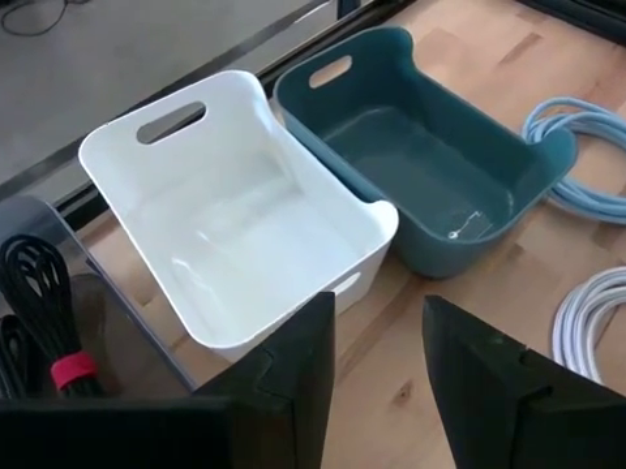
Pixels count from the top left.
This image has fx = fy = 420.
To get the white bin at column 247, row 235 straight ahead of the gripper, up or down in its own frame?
down
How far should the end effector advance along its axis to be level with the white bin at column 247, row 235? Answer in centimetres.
22.6 cm
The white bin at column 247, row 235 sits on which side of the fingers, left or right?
left
